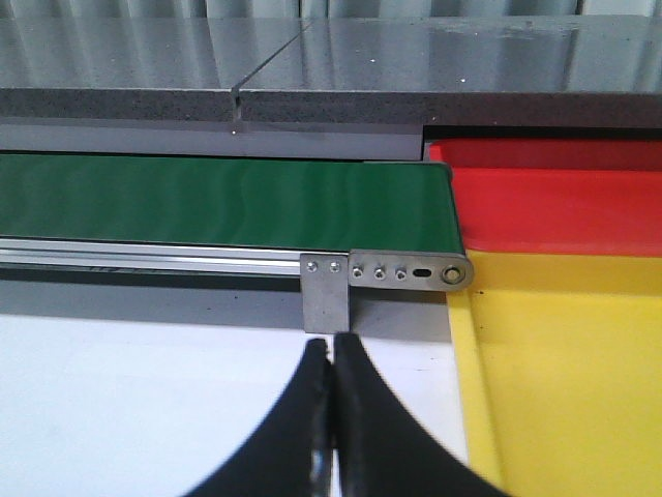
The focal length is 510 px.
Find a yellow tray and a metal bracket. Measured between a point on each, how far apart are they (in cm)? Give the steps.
Yellow tray: at (557, 333), depth ≈ 36.1 cm
Metal bracket: at (325, 289), depth ≈ 35.1 cm
Difference across the image ≈ 16.6 cm
Depth difference = 36.1 - 35.1 = 1.0 cm
Straight-line distance = √(difference across the image² + depth difference²) = √(16.6² + 1.0²) = 16.6 cm
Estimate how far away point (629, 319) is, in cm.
37.2
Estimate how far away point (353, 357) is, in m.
0.100
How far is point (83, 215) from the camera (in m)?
0.392
